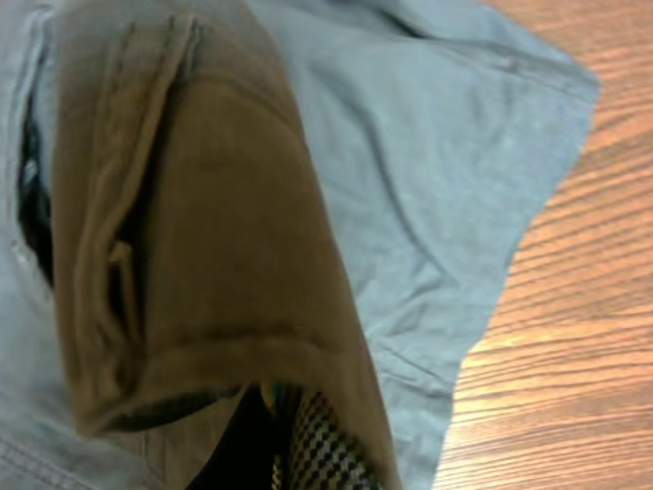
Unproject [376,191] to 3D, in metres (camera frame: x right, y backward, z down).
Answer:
(0.027, -0.252, -0.030)

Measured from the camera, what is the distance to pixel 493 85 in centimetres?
24.5

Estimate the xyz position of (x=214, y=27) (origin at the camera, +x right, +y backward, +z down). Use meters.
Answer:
(-0.057, -0.221, -0.111)

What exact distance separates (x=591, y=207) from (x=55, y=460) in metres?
0.361

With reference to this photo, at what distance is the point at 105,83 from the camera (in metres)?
0.223

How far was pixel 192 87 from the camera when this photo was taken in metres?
0.219

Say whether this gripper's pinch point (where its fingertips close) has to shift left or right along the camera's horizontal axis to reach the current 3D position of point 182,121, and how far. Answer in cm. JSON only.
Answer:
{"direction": "left", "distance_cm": 6.5}

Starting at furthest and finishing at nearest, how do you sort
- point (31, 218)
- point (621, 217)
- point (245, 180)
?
point (621, 217) > point (31, 218) > point (245, 180)

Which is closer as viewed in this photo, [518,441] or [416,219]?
[416,219]

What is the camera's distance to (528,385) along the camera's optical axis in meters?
0.294

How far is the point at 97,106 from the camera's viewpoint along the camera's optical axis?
0.735 feet

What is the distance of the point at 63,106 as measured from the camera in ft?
0.734

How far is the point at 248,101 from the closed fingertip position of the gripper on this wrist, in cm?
16.8

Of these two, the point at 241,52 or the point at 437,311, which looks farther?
the point at 437,311

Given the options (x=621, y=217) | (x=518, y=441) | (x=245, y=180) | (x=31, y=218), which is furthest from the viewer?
(x=518, y=441)

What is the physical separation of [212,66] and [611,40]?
21.9cm

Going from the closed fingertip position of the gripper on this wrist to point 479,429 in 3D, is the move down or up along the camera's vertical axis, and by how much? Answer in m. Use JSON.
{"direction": "down", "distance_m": 0.087}

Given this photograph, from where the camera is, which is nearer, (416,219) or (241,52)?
(241,52)

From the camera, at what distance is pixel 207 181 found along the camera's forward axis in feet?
0.703

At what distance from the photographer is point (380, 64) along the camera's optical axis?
238mm

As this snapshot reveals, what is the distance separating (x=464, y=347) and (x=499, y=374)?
0.032m

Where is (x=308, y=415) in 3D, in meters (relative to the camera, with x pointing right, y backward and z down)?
(-0.003, -0.075, 0.029)

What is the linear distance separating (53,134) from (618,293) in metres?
0.346

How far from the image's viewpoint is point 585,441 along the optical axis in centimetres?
30.8

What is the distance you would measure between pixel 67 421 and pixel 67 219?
0.124 m

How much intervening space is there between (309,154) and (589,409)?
25.0 cm

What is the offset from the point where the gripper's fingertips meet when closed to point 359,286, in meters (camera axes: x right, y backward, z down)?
(0.027, -0.165, -0.010)
